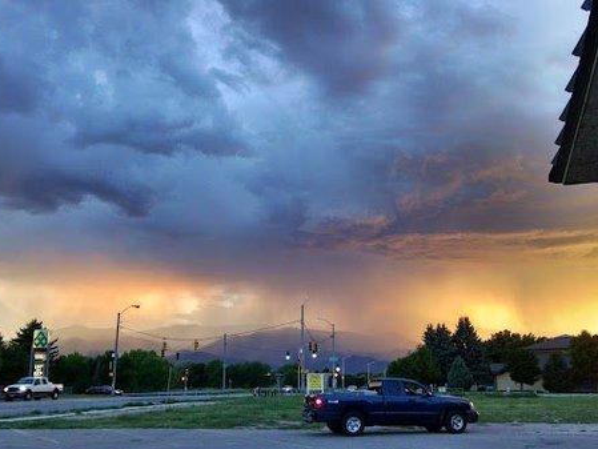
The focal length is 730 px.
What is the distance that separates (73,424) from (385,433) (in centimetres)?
1118

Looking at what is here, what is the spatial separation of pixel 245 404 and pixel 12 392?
19.9 metres

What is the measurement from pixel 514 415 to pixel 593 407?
1157cm

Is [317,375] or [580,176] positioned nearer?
[580,176]

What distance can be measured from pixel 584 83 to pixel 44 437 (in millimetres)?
17622

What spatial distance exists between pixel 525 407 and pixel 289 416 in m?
17.5

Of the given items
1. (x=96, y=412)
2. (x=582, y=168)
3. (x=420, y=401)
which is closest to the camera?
(x=582, y=168)

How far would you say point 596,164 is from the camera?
35.0 feet

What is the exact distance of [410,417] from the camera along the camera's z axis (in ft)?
74.0

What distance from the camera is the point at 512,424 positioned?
2641cm

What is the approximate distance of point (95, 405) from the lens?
43547mm

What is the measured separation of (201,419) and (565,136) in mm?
23306

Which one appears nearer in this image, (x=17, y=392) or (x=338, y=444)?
(x=338, y=444)

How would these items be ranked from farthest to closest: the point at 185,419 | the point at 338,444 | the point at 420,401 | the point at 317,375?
the point at 317,375 > the point at 185,419 > the point at 420,401 > the point at 338,444

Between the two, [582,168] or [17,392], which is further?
[17,392]

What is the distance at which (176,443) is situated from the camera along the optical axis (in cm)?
1864

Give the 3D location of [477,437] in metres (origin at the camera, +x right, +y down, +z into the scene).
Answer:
(5.03, 6.01, 20.61)

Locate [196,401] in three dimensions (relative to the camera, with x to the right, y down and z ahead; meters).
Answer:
(-7.92, 13.67, 56.29)

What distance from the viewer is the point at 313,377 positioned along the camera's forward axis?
4782 cm

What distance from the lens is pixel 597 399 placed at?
59.8 meters

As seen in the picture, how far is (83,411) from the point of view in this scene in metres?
36.5

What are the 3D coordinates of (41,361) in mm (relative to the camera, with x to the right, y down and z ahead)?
(-21829, 11649, 61861)

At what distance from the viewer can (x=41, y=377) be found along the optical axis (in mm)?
59054
